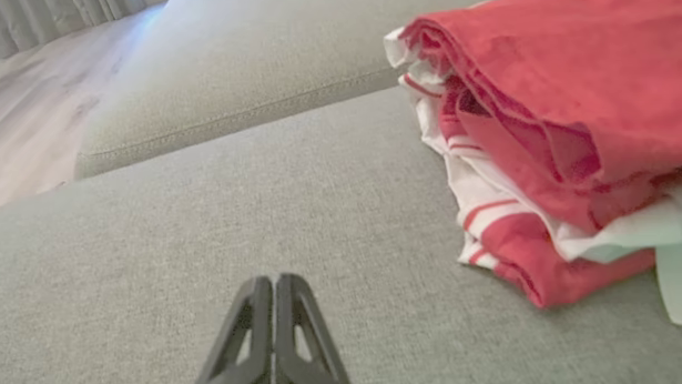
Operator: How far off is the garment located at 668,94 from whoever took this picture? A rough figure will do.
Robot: 18 cm
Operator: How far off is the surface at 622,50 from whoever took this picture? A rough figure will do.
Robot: 21 cm
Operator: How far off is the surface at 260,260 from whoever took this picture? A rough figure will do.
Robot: 24 cm
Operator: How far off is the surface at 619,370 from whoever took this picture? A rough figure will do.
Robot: 17 cm
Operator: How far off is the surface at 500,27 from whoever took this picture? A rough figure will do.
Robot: 22 cm
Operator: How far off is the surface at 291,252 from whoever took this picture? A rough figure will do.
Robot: 24 cm
